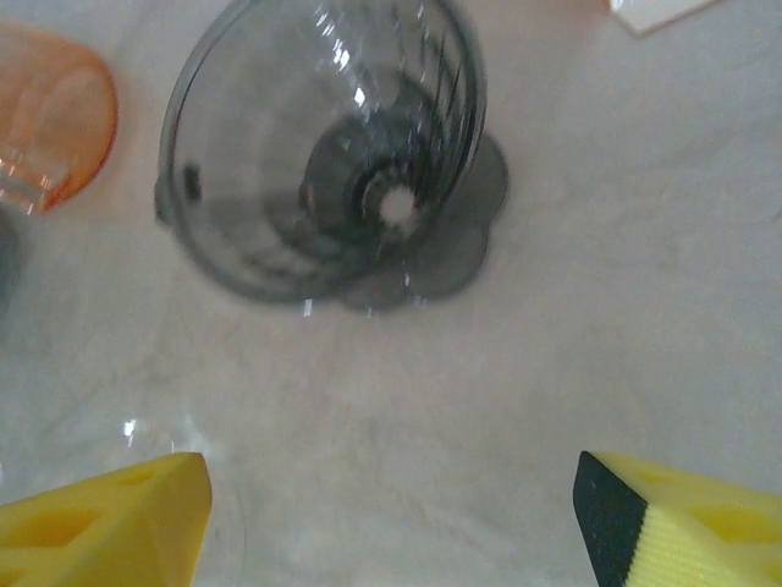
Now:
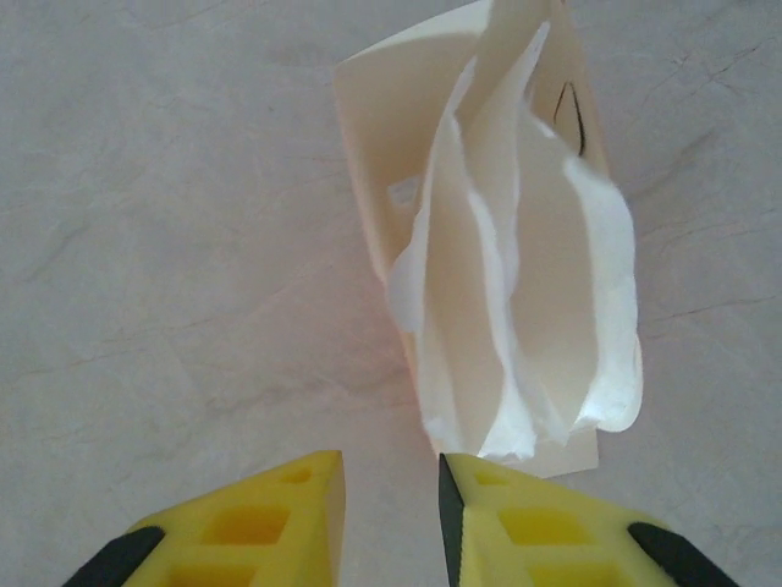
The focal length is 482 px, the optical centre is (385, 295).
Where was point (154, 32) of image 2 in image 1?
out of view
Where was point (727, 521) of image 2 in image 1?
out of view
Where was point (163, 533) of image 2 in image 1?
on the gripper
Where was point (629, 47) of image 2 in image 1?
out of view
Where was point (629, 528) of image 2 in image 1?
on the gripper
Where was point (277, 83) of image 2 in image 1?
out of view
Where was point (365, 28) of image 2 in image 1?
out of view
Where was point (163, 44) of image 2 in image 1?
out of view
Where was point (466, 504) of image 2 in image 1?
on the gripper
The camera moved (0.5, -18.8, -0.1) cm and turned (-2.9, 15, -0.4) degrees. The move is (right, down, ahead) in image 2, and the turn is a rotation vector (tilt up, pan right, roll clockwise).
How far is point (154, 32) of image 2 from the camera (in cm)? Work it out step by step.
Match in image 1: out of view, so can't triangulate
Depth: about 23.0 cm
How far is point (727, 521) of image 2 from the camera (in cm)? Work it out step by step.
Match in image 1: out of view, so can't triangulate
Depth: about 18.4 cm
